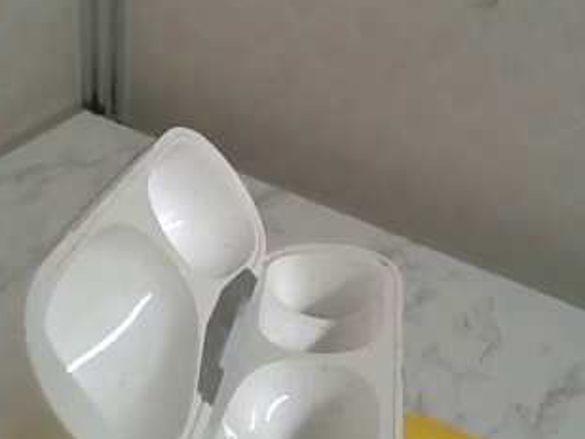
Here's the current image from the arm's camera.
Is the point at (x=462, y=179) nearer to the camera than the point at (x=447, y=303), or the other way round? The point at (x=447, y=303)
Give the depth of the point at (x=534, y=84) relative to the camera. About 62.6 centimetres
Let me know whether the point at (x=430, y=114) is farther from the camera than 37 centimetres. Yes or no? Yes
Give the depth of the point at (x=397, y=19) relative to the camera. About 65.2 centimetres
